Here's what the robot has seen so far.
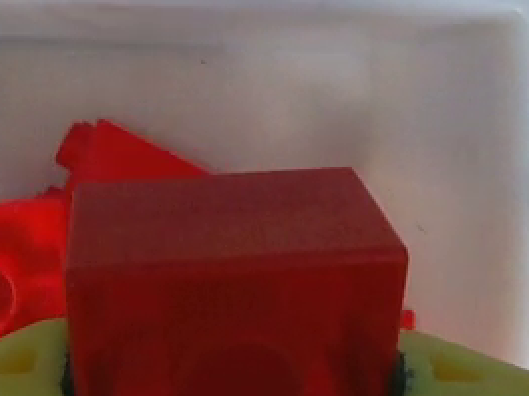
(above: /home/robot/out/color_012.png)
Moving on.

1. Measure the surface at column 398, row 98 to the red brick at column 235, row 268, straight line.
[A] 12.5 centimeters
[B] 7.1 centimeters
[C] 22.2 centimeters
A
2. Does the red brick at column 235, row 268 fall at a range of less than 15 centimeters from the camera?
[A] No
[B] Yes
B
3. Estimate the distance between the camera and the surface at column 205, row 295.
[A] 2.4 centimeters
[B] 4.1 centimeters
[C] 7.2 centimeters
C
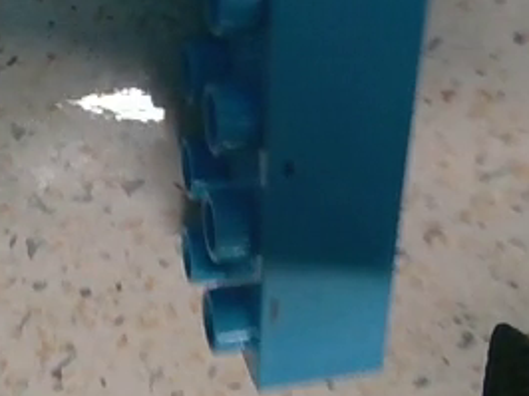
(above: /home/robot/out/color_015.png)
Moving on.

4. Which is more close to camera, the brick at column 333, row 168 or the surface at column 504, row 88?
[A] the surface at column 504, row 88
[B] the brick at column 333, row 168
B
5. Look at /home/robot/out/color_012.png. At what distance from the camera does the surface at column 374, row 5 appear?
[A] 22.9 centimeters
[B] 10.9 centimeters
B
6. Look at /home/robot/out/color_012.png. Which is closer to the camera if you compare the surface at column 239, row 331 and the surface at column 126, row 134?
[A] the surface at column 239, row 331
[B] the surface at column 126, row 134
A
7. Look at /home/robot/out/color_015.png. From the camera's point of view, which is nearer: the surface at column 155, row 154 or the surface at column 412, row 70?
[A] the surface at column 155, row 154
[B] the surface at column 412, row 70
B
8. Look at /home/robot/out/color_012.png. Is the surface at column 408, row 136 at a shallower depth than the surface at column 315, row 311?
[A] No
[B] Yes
A
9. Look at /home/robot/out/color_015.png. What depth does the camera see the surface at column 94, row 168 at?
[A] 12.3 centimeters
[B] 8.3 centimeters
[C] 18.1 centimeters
A
